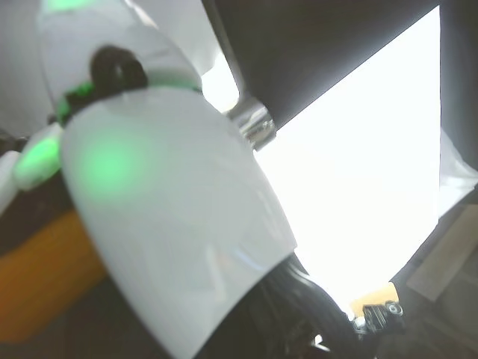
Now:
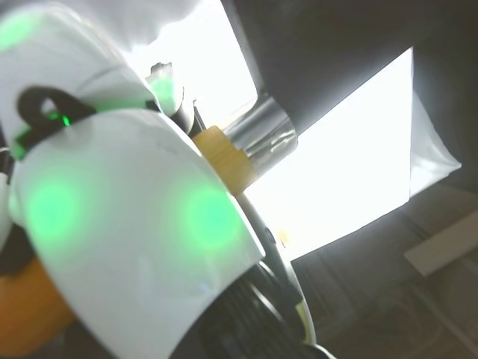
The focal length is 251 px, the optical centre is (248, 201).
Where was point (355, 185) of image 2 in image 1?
[398, 217]
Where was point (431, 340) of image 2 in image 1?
out of view
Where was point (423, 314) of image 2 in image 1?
[449, 344]
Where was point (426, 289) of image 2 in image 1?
[439, 314]
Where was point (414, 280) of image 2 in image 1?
[424, 309]
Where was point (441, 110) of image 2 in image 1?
[462, 125]
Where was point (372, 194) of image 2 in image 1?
[412, 223]
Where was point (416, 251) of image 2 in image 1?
[416, 277]
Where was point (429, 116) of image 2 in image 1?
[448, 134]
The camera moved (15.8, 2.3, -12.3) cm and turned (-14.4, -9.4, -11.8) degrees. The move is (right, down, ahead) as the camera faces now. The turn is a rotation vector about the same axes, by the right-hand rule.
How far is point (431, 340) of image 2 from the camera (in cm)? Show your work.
Match in image 1: out of view, so can't triangulate
Depth ~ 163.3 cm
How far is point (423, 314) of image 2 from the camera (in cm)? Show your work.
Match in image 1: (449, 344)
Lens distortion: too large to triangulate
Depth ~ 170.5 cm
